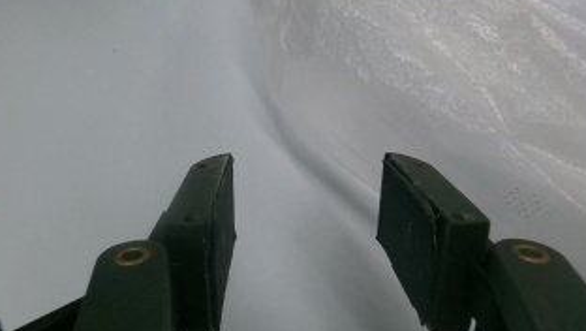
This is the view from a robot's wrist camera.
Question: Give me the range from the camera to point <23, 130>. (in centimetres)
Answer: 19.6 centimetres

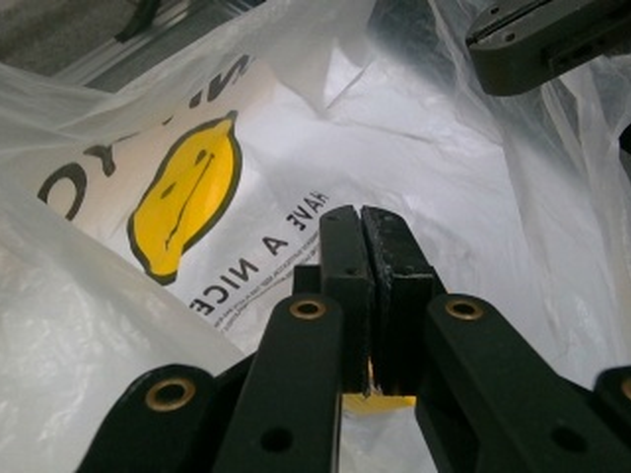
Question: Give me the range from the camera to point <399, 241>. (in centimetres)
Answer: 9.4 centimetres

